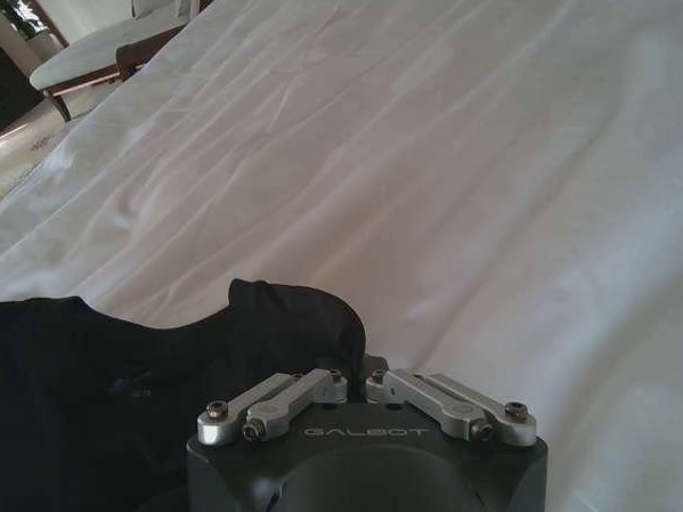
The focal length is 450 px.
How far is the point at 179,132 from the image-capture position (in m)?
0.644

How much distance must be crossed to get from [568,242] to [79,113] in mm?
3868

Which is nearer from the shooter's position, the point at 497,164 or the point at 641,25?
the point at 497,164

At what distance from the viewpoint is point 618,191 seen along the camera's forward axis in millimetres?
307

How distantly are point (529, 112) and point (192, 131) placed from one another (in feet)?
1.461

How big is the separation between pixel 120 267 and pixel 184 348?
0.660ft

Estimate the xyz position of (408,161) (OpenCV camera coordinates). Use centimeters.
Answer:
(6.0, -8.5, 40.5)

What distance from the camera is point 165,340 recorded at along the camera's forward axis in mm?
308

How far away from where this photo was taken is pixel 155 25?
9.237 ft

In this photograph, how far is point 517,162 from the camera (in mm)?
360

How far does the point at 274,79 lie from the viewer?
648 millimetres

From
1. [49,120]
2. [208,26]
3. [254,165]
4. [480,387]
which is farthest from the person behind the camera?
[49,120]

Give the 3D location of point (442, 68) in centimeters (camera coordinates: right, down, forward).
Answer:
(11.3, -20.9, 50.2)

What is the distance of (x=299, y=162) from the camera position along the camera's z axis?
1.538ft

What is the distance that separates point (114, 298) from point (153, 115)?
0.451m

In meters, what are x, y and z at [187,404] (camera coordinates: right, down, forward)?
(-0.096, 0.093, 0.274)

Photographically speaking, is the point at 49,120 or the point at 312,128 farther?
the point at 49,120

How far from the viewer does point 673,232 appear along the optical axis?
273 millimetres

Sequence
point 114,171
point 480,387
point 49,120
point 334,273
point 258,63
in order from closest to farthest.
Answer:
point 480,387
point 334,273
point 114,171
point 258,63
point 49,120

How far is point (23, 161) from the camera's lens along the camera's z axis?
10.027ft

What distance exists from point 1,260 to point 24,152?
11.085ft

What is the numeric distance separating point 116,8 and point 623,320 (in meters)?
4.147
